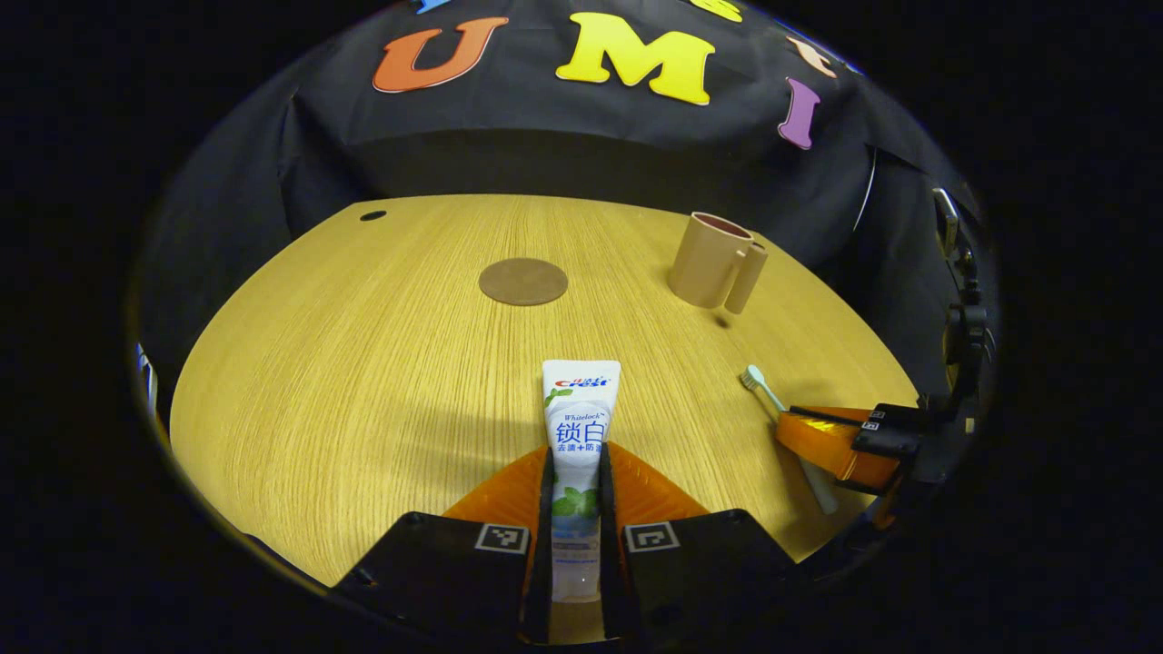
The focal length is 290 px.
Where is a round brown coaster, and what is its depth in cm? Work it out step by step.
Position in the image: (522, 282)
Edge pixels: (479, 281), (567, 281)
Apparent span = 567 - 479 = 88 px
True span ≈ 9.1 cm
Depth = focal length × true span / apparent span = 290 × 9.1 / 88 = 30.0 cm
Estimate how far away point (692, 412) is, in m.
0.188
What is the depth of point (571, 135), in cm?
44.9
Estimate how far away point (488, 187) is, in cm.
51.4
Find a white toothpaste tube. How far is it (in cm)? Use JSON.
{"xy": [579, 382], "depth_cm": 16.4}
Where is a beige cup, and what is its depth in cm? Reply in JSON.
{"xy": [720, 257], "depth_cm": 24.5}
